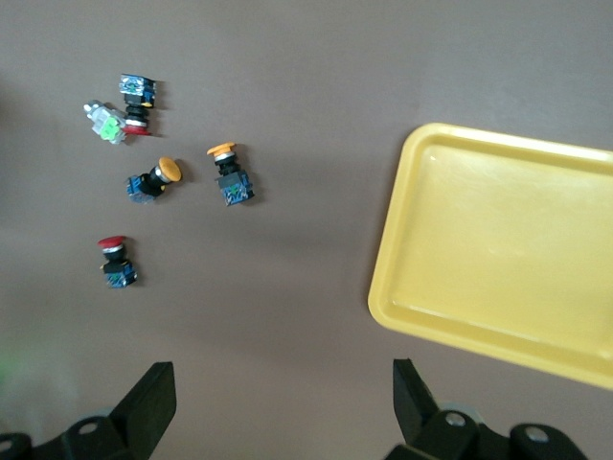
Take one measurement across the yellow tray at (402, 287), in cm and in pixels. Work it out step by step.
Real size ~ 26.4 cm
Edges: (487, 356), (533, 139)
Size in pixels = sqrt((533 - 487)**2 + (356 - 139)**2) = 222 px
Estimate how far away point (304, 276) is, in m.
0.528
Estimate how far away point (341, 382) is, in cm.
54.9
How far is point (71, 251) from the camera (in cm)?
62.4
